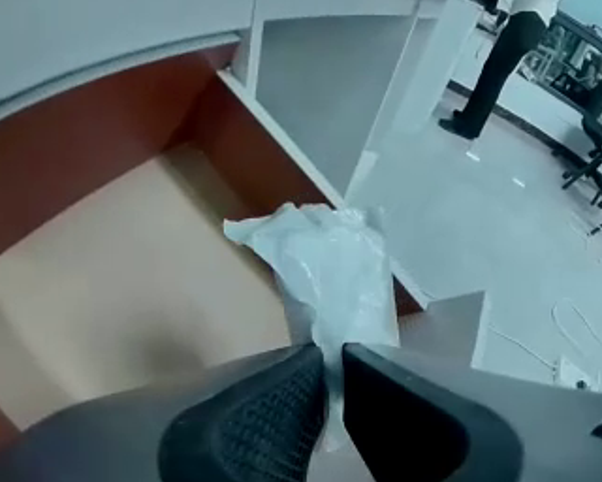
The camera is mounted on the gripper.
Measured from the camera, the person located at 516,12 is 102.3 cm away.
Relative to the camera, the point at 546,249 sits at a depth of 115.3 cm.
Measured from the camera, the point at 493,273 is 101.7 cm away.
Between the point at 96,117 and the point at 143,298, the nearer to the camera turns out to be the point at 96,117.
